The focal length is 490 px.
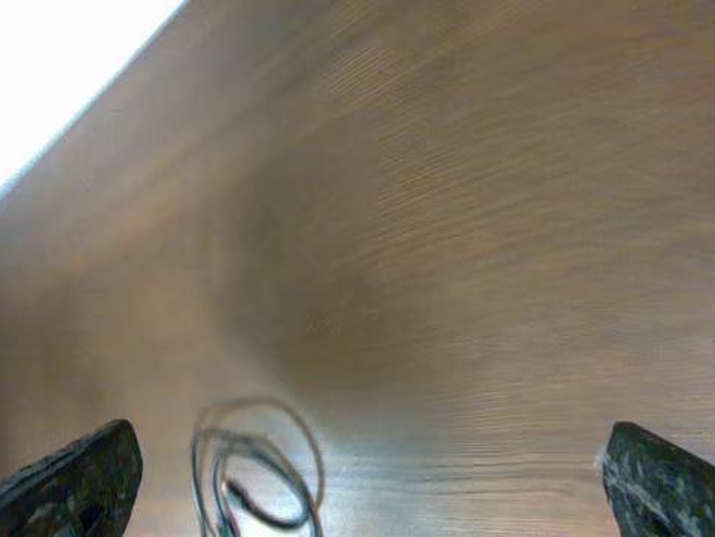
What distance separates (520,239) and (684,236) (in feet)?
0.269

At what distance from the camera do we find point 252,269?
415mm

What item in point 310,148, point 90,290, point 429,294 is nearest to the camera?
point 429,294

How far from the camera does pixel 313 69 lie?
13.50 inches

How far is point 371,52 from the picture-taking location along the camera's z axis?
0.314 metres

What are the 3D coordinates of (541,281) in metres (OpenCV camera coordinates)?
(0.107, 0.007, 0.278)

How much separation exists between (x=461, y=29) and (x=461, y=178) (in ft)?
0.282

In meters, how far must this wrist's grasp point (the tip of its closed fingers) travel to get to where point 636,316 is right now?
0.215

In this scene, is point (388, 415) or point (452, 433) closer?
point (452, 433)

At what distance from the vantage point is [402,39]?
300 mm

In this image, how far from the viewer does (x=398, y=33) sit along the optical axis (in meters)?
0.301

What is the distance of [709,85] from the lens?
0.217m

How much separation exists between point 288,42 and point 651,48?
0.236 metres

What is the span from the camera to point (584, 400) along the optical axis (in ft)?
0.902

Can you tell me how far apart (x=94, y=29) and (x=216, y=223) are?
184 mm

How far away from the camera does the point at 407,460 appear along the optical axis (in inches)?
14.02

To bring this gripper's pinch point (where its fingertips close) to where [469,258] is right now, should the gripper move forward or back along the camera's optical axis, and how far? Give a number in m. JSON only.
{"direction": "forward", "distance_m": 0.205}

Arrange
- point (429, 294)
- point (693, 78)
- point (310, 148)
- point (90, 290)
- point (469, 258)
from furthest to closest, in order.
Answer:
point (90, 290) > point (310, 148) > point (429, 294) > point (469, 258) > point (693, 78)

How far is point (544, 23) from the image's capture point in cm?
25.2

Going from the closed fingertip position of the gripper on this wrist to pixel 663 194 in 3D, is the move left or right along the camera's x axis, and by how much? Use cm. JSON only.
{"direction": "right", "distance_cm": 15.0}

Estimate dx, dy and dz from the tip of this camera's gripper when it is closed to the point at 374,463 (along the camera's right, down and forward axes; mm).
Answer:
(11, 116, 280)

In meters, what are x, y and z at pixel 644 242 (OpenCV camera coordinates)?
(0.148, -0.014, 0.243)

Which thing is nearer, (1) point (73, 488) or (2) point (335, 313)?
(1) point (73, 488)

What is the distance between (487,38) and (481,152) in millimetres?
64

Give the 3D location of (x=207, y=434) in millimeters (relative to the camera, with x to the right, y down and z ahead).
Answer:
(-152, 169, 496)

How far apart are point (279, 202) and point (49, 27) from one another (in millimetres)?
226

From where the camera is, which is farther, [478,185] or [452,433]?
[452,433]
